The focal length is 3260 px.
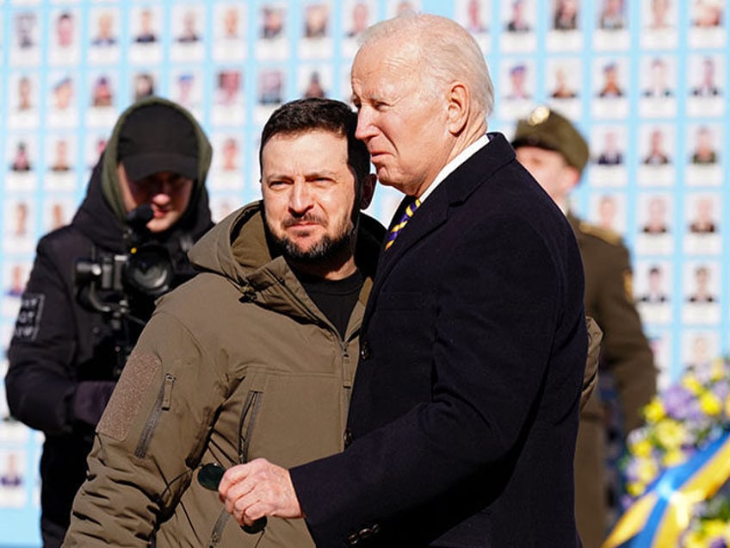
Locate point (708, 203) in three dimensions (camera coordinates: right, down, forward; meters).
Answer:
(1.19, -0.24, 11.35)

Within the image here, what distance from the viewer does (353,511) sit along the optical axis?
5.19m

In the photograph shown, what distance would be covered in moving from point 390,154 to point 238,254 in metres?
0.82

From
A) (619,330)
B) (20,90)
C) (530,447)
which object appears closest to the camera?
(530,447)

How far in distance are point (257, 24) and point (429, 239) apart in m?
6.81

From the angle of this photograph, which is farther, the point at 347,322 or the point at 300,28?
the point at 300,28

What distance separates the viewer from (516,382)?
202 inches

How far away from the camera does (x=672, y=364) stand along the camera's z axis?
449 inches

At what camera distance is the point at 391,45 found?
5.56 m

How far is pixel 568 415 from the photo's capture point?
551 centimetres

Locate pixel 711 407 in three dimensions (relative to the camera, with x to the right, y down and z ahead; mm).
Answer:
(1075, 415, 10117)

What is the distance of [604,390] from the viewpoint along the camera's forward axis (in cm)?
1137

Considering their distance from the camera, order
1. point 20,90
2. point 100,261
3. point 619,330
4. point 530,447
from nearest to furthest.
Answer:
point 530,447 < point 100,261 < point 619,330 < point 20,90

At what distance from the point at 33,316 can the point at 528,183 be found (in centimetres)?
291

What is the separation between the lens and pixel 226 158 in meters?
12.2

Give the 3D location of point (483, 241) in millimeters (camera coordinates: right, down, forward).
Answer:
(189, -52, 5211)

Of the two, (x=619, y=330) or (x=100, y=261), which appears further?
(x=619, y=330)

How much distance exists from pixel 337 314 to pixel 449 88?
94 centimetres

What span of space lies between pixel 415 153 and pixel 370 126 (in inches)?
4.0

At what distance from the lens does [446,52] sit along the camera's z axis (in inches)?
218

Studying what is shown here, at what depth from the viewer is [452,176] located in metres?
5.53

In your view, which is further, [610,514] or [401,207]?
[610,514]

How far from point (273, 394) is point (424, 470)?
3.15 feet
